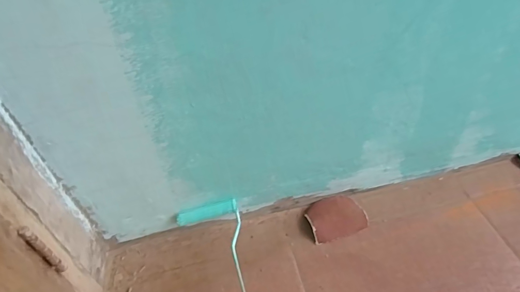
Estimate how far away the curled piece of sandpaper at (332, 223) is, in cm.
71.5
